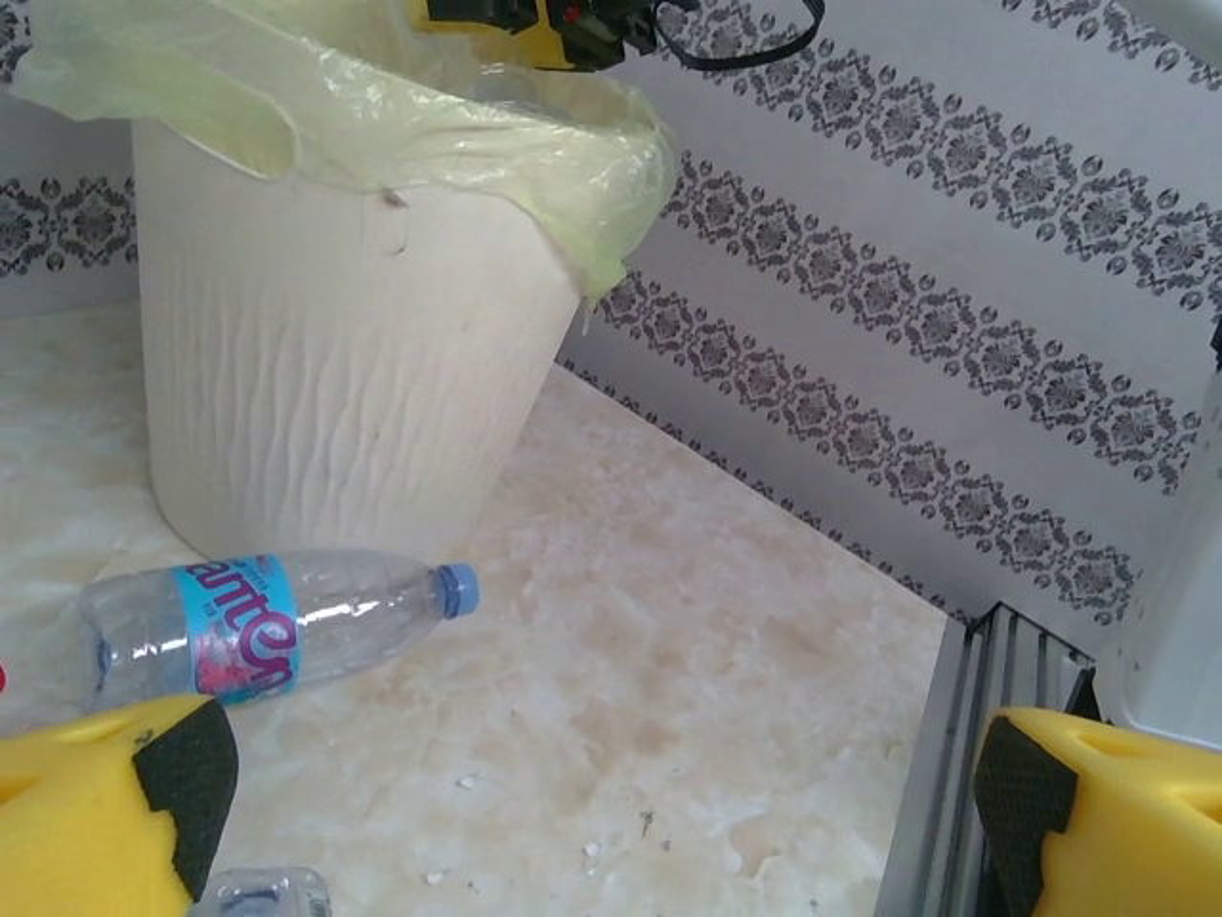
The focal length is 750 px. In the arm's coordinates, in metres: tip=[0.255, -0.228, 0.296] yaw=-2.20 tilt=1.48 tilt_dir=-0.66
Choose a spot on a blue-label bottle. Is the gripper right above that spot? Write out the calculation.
Blue-label bottle: pixel (268, 621)
Spot straight below the gripper: below the picture
Gap right in the picture ~ -0.091 m
Gap up in the picture ~ 0.195 m
Picture right, in the arm's axes = (cos(yaw), sin(yaw)) = (cos(-2.20), sin(-2.20)) = (-0.589, -0.808)
Picture up, in the arm's axes = (-sin(yaw), cos(yaw)) = (0.808, -0.589)
Move = gap right * picture right + gap up * picture up = -0.091 * (-0.589, -0.808) + 0.195 * (0.808, -0.589) = (0.211, -0.041) m
Goal = tip + move = (0.255, -0.228) + (0.211, -0.041) = (0.466, -0.269) m
Distance to move = sqrt(0.211**2 + (-0.041)**2) = 0.215 m
Lined up (within 0.02 m)? 0.215 >= 0.02, so no
